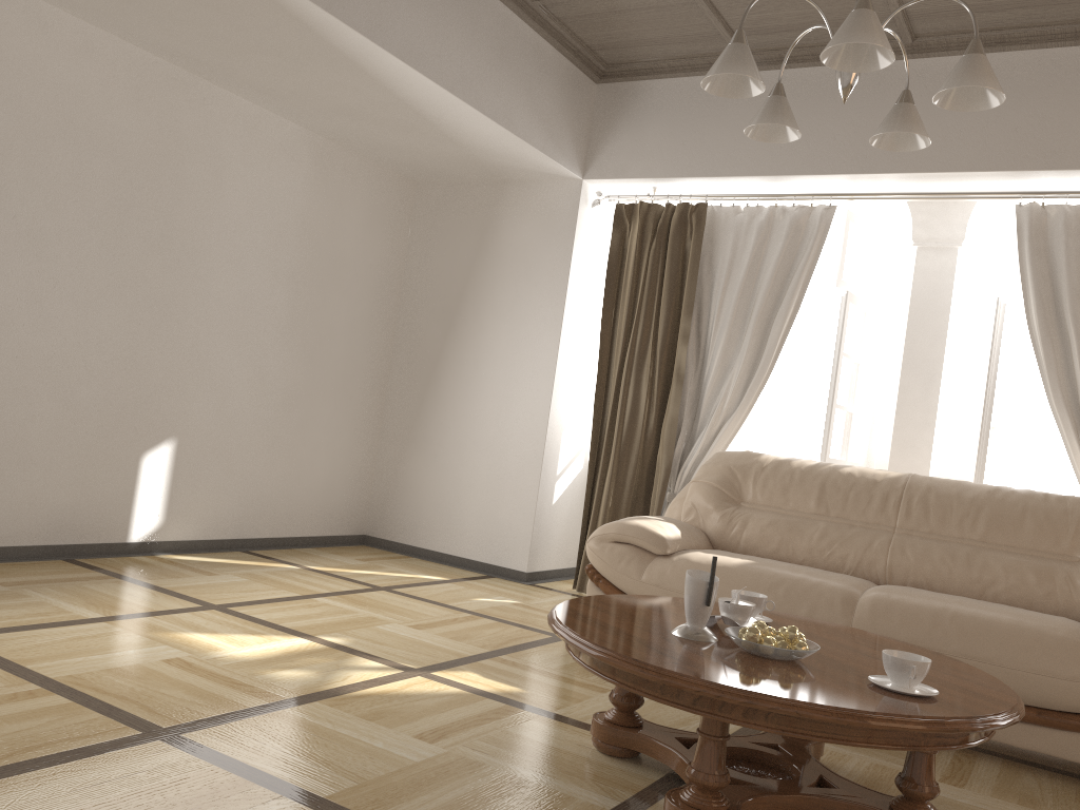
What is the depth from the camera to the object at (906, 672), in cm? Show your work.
Edge pixels: (882, 662), (931, 662)
Physical size across the view: about 10.9 cm
Size in the image = 931 - 882 = 49 px
Focal length: about 940 px
Distance = focal length * physical size / size in the image = 940 * 10.9 / 49 = 209.1 cm
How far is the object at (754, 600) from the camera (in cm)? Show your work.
Edge pixels: (731, 598), (774, 607)
Physical size across the view: about 12.9 cm
Size in the image = sqrt((774 - 731)^2 + (607 - 598)^2) = 44 px
Distance = focal length * physical size / size in the image = 940 * 12.9 / 44 = 275.6 cm
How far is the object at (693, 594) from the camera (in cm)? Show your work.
Edge pixels: (714, 555), (712, 642)
Physical size across the view: about 22.0 cm
Size in the image = sqrt((714 - 712)^2 + (642 - 555)^2) = 87 px
Distance = focal length * physical size / size in the image = 940 * 22.0 / 87 = 237.7 cm
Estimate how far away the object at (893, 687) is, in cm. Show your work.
Edge pixels: (868, 679), (938, 693)
Physical size across the view: about 16.1 cm
Size in the image = sqrt((938 - 868)^2 + (693 - 679)^2) = 71 px
Distance = focal length * physical size / size in the image = 940 * 16.1 / 71 = 213.2 cm
